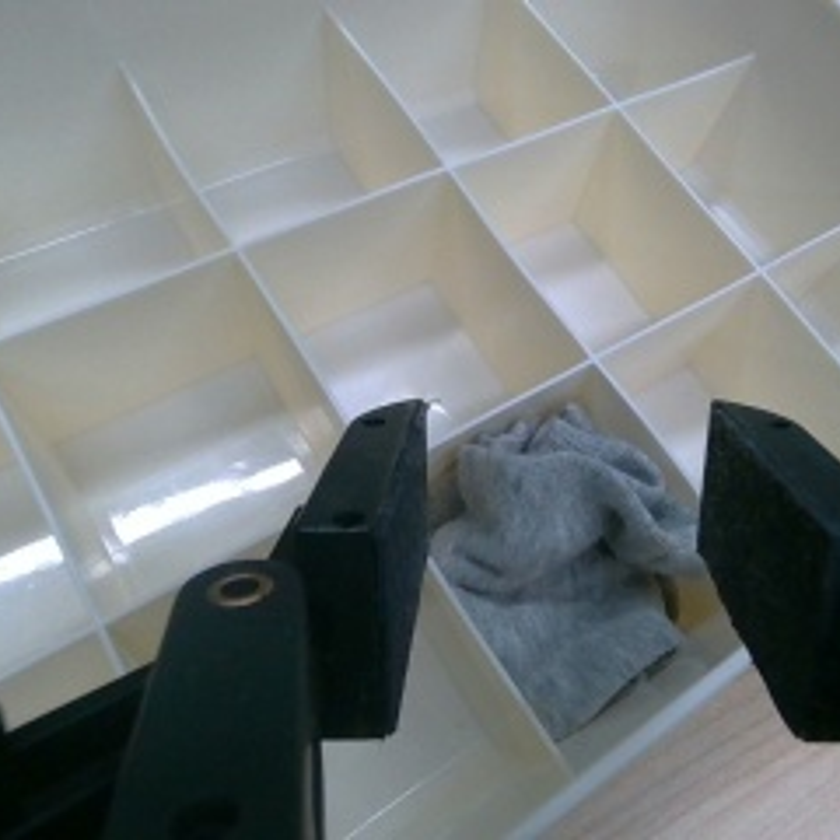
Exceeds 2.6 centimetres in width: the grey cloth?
Yes.
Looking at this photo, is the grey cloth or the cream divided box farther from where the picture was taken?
cream divided box
